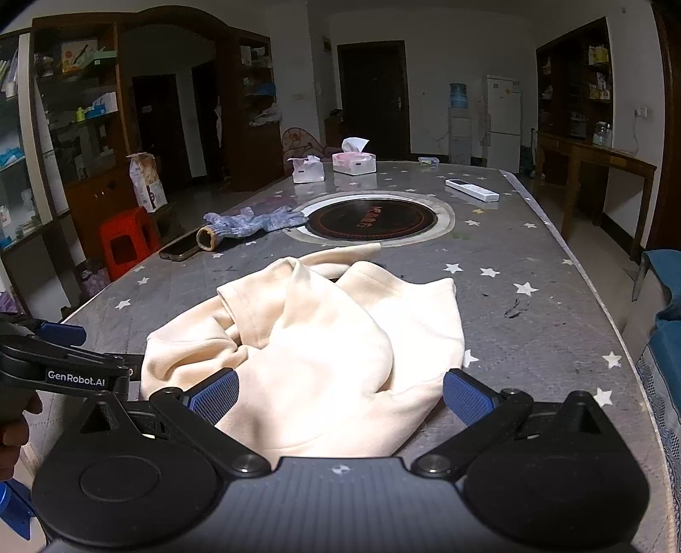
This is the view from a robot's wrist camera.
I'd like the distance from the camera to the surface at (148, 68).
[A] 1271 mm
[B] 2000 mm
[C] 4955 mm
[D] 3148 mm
D
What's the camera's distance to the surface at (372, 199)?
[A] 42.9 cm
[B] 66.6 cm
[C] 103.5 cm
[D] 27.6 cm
B
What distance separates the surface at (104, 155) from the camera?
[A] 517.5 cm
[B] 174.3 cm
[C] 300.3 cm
B
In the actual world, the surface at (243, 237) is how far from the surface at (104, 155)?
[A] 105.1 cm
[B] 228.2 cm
B
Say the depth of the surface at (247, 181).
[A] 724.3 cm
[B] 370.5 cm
B
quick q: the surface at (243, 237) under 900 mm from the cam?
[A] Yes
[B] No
A
